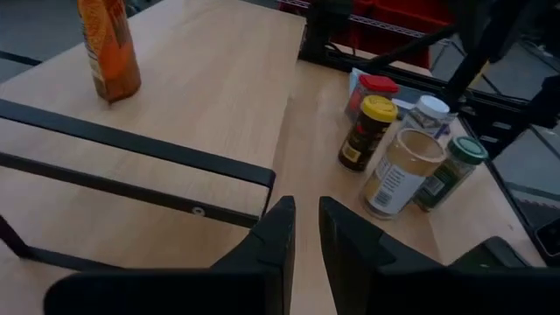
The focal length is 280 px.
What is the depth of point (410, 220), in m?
0.387
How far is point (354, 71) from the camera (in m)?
0.673
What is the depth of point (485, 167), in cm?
52.4
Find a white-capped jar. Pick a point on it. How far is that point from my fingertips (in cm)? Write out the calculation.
Where the fingertips would meet: pixel (308, 209), depth ≈ 11.0 cm
White-capped jar: pixel (424, 118), depth ≈ 42.4 cm
Ahead = object depth − fingertip depth = 42.4 − 11.0 = 31.4 cm
Right of the fingertips ≈ 20.4 cm
Down from the fingertips ≈ -8.1 cm
Distance = √(ahead² + right² + down²) = √(31.4² + 20.4² + (-8.1)²) = 38.3 cm
